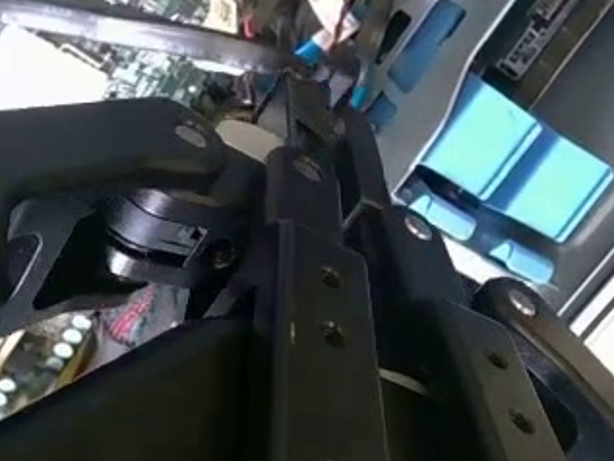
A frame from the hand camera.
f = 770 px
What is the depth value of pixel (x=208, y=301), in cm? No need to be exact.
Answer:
11
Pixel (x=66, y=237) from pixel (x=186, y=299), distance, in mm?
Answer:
23
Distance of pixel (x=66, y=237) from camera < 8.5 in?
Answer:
Yep
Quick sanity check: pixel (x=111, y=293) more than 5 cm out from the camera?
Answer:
Yep
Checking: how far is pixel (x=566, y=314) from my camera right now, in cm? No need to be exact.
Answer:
23
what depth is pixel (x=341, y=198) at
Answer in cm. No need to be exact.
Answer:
13
